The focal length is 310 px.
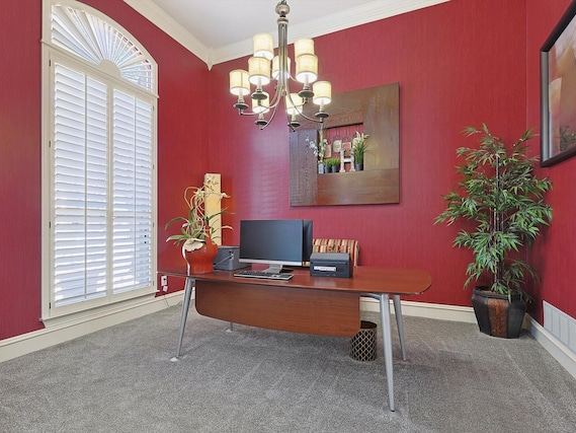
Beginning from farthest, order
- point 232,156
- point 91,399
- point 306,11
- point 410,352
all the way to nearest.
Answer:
point 232,156 > point 306,11 > point 410,352 > point 91,399

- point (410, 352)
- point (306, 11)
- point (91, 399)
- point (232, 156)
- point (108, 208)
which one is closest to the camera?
point (91, 399)

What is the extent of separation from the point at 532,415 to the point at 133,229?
3495mm

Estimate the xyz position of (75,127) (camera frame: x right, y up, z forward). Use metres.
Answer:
(-1.89, 0.79, 2.72)

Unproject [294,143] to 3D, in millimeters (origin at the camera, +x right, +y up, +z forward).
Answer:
(76, 923, 3901)

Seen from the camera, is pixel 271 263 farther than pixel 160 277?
No

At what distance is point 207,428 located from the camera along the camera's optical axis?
151 centimetres

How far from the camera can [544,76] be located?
256 cm

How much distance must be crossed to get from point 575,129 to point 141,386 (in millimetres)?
3274

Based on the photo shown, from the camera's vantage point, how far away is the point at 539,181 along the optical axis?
256cm

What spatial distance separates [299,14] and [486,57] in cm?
209

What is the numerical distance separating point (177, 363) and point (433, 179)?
2.95 metres

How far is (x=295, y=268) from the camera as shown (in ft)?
8.04

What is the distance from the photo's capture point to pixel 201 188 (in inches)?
170

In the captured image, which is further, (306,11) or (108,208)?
(306,11)

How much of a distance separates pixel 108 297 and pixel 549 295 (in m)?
3.90

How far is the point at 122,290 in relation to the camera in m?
3.17

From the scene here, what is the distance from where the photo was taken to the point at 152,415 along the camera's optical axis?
1.62 m

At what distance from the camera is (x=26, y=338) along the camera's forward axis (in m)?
2.40

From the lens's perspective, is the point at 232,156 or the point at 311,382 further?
the point at 232,156

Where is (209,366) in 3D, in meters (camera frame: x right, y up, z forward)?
(-0.56, -1.06, 2.17)

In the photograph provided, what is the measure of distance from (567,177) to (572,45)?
898mm

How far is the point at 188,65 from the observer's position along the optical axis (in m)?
4.13
